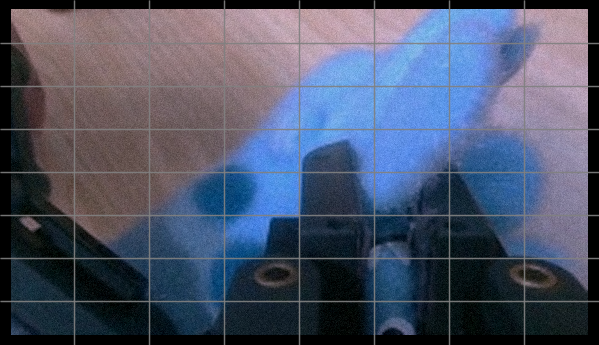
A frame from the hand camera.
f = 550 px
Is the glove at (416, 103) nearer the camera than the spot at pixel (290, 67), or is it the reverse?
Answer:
glove at (416, 103)
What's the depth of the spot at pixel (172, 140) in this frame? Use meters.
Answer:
0.20
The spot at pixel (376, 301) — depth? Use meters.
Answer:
0.08
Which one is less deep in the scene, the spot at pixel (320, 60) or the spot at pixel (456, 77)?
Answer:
spot at pixel (456, 77)
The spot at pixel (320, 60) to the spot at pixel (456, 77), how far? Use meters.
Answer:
0.12
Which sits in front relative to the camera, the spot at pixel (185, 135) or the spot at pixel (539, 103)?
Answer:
spot at pixel (539, 103)
